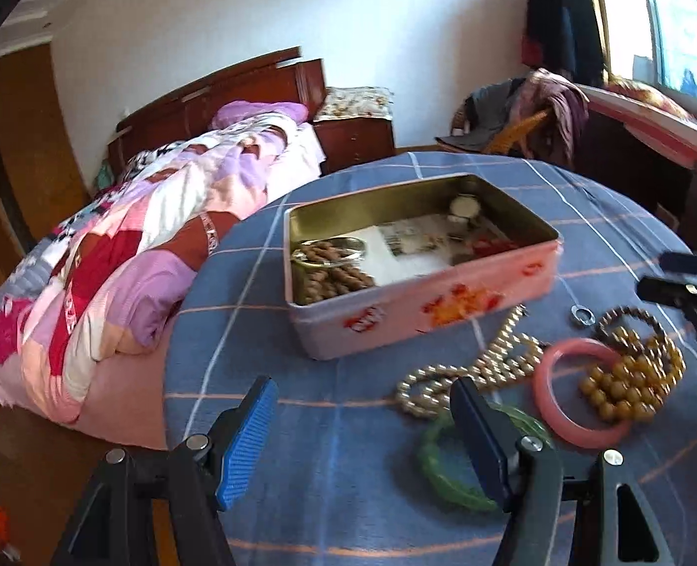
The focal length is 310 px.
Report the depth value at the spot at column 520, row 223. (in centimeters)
22.9

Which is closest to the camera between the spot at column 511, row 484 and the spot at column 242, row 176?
spot at column 511, row 484

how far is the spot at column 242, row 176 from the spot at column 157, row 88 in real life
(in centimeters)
223.0

